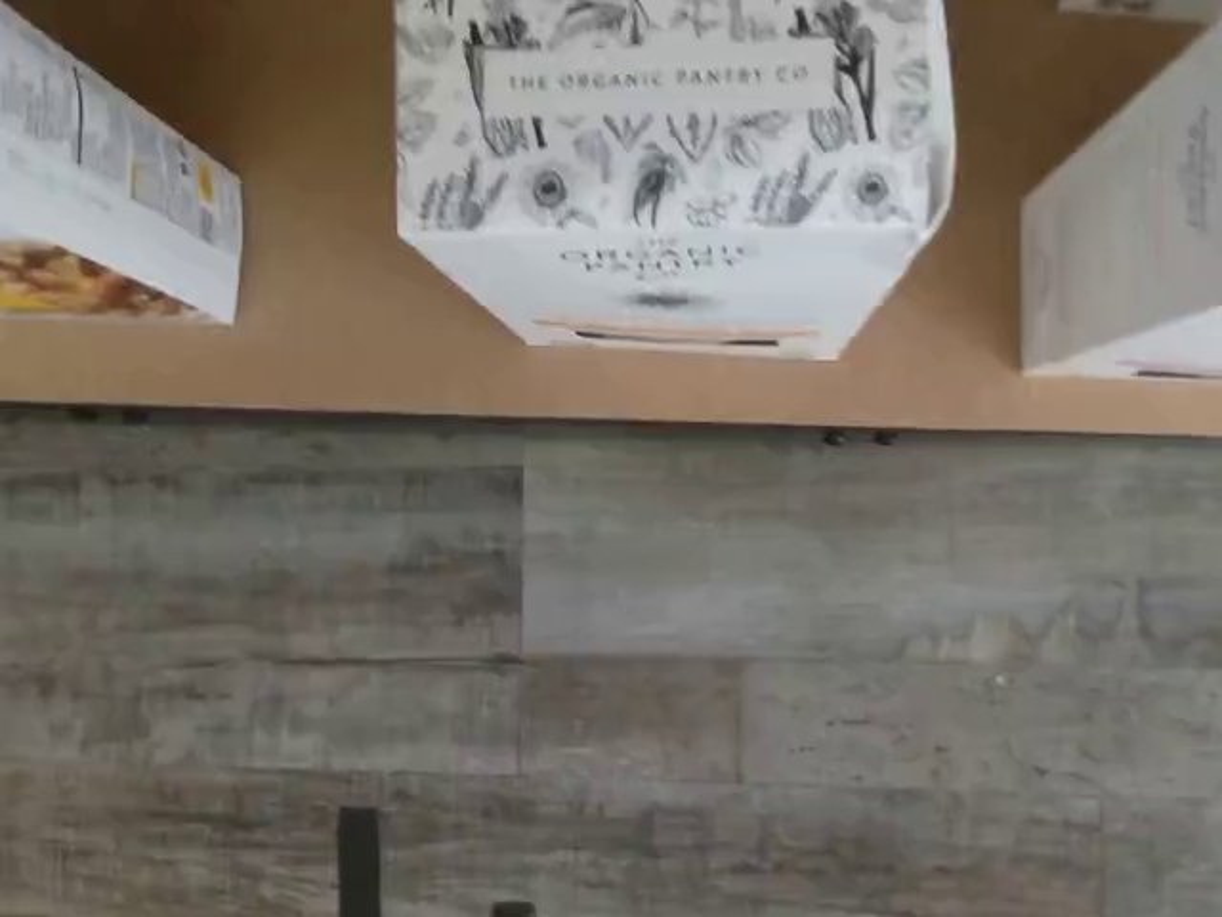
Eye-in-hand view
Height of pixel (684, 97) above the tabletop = 7.4 in.
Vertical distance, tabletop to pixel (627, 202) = 7.2 in.
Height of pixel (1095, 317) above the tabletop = 3.3 in.
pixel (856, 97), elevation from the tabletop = 7.5 in.
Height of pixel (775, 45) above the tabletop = 7.5 in.
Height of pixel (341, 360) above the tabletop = 0.0 in.
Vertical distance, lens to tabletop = 17.1 in.
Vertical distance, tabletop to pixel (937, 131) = 7.3 in.
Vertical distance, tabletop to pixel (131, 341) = 0.0 in.
